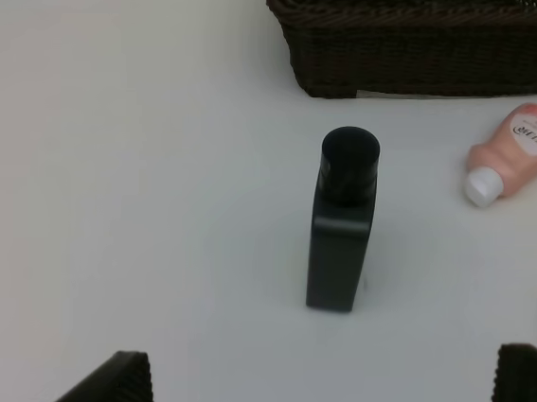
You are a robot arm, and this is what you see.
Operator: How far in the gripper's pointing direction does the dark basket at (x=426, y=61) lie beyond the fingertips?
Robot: 40.7 cm
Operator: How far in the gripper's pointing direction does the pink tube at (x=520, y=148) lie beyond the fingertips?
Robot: 34.9 cm
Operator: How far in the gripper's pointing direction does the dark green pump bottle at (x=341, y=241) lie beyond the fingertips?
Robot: 19.1 cm
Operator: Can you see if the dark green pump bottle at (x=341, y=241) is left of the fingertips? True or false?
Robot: false
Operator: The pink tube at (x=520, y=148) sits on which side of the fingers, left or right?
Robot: right
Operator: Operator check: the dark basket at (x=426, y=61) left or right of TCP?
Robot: right
